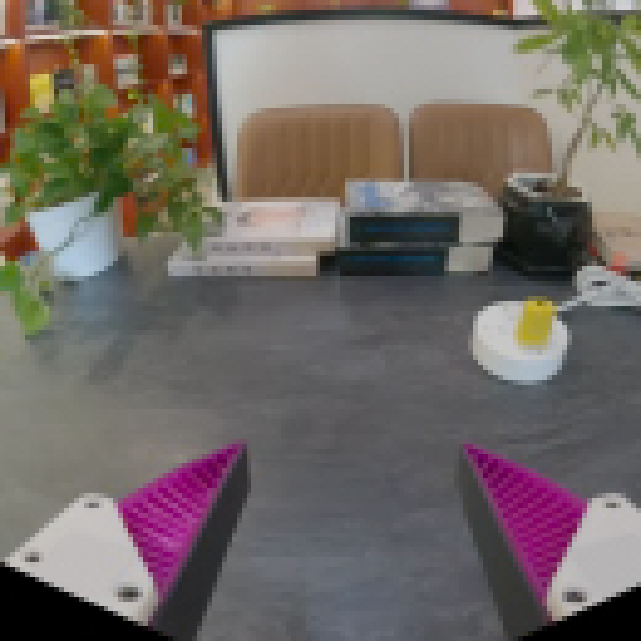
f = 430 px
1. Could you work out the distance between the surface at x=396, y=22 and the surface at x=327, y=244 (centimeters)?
118.7 centimeters
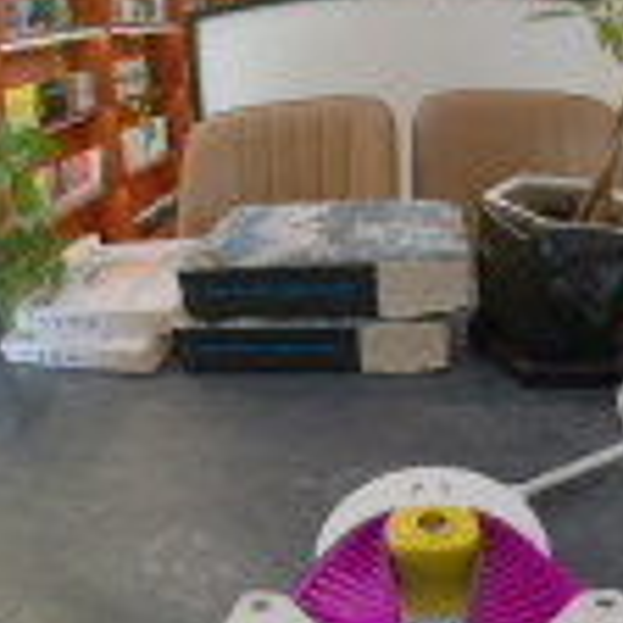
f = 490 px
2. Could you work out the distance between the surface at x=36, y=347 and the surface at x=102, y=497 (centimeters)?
21.7 centimeters
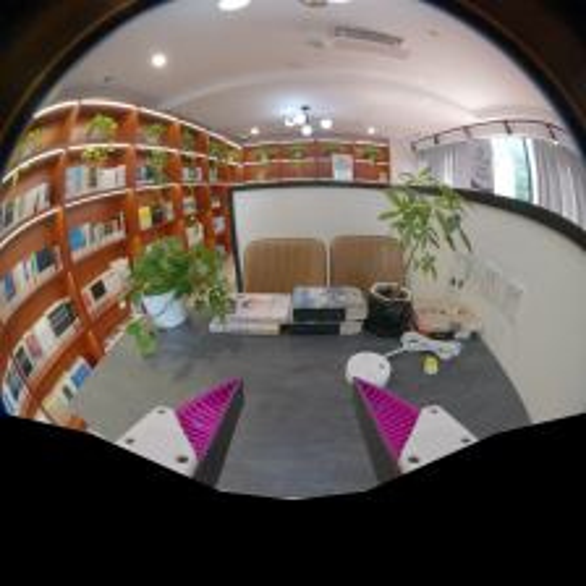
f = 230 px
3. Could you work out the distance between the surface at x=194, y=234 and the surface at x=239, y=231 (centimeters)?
157.3 centimeters
